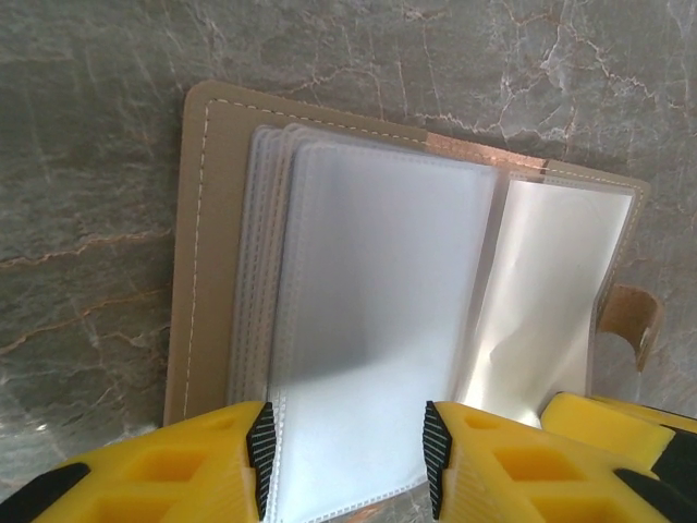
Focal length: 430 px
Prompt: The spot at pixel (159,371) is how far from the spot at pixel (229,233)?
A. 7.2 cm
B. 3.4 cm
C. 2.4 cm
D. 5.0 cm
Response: B

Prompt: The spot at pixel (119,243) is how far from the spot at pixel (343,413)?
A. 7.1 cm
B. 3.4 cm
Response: A

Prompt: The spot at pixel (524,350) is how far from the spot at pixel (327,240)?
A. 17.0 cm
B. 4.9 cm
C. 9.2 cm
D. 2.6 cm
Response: C

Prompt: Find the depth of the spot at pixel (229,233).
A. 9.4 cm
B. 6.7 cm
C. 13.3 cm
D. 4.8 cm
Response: A

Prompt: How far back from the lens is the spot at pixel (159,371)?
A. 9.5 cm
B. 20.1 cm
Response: A

